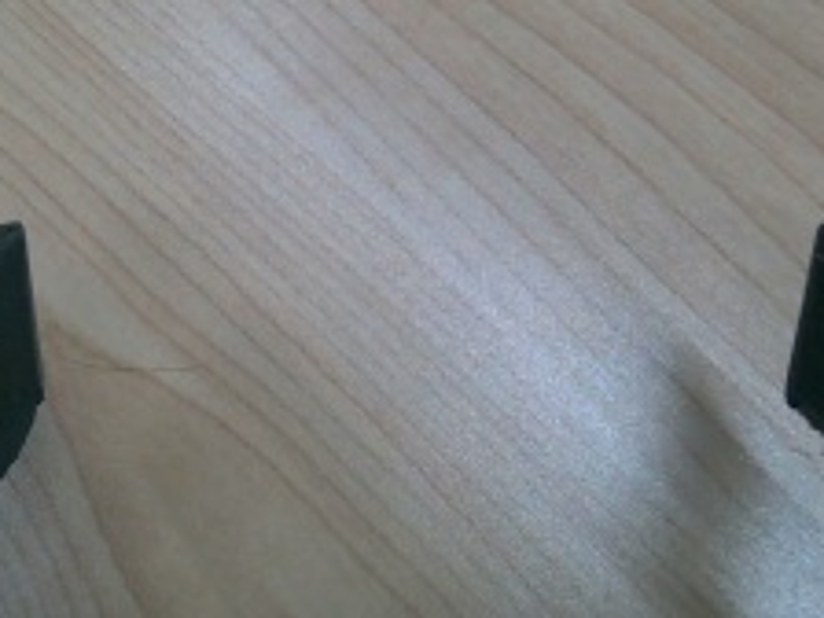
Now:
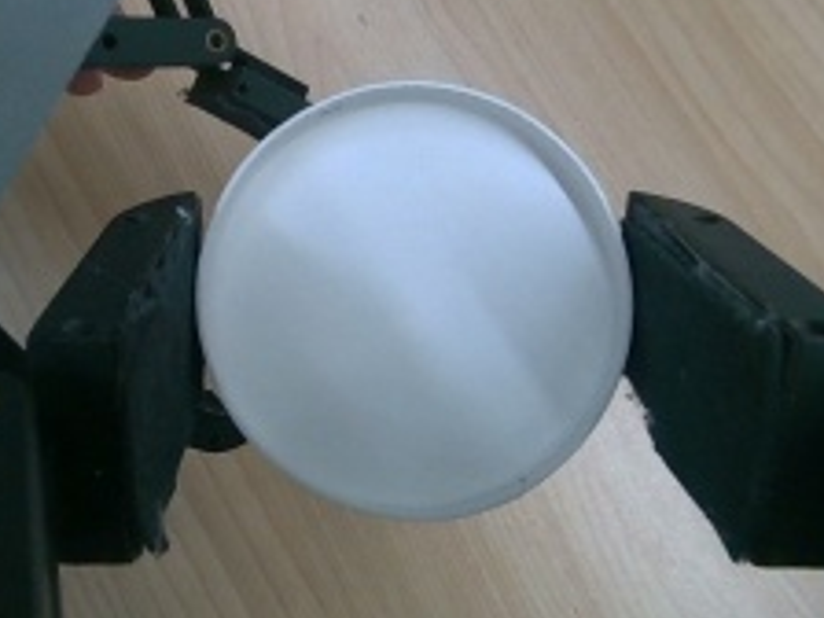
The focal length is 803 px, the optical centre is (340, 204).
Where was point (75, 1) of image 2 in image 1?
moved
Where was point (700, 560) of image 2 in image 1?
out of view
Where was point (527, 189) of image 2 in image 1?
out of view
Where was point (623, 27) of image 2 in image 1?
out of view
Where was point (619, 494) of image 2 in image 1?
out of view
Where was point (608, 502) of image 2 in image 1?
out of view
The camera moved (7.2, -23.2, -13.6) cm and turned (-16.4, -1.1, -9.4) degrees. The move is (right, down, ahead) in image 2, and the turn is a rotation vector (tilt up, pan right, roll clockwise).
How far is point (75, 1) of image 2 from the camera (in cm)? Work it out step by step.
In image 1: it moved, so can't triangulate
Estimated depth: about 10.3 cm
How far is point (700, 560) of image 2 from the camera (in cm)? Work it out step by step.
In image 1: out of view, so can't triangulate
Estimated depth: about 26.7 cm
